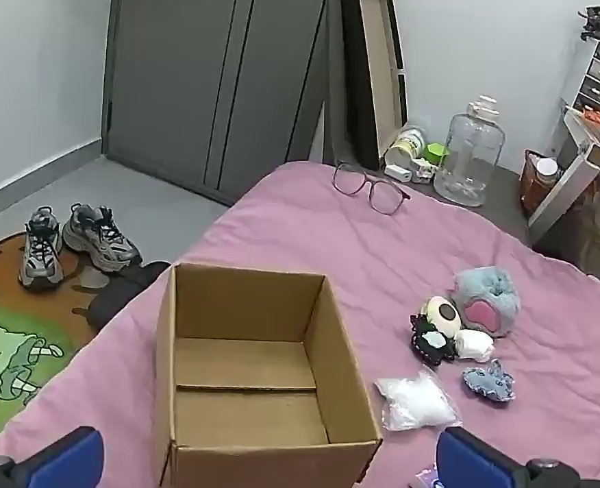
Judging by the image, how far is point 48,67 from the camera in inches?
54.06

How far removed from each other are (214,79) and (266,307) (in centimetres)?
118.5

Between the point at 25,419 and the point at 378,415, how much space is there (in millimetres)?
341

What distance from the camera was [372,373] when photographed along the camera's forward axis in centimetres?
53.6

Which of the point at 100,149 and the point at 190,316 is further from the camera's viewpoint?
the point at 100,149

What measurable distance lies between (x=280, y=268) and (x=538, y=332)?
374mm

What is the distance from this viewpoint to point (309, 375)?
0.51 meters

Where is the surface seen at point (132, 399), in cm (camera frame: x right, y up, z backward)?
(-15.3, -14.0, -43.4)

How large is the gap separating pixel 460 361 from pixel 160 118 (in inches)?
54.55

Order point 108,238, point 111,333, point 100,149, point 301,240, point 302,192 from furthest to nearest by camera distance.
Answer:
point 100,149, point 108,238, point 302,192, point 301,240, point 111,333

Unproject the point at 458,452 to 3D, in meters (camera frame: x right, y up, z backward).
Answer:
(0.041, -0.052, -0.118)

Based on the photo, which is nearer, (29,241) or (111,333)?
(111,333)

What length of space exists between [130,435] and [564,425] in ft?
1.55

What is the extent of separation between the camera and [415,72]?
1298mm

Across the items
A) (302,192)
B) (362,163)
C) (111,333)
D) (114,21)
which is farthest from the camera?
(114,21)

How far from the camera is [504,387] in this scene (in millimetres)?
521

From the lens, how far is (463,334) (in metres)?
0.58

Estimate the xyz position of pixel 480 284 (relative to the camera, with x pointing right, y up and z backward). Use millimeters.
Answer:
(233, -47, -630)

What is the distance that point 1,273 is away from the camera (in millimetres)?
1159

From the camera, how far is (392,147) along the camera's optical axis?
44.09 inches

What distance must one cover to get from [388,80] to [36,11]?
1.00 meters

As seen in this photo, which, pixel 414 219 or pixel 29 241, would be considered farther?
pixel 29 241

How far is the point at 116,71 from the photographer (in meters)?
1.64
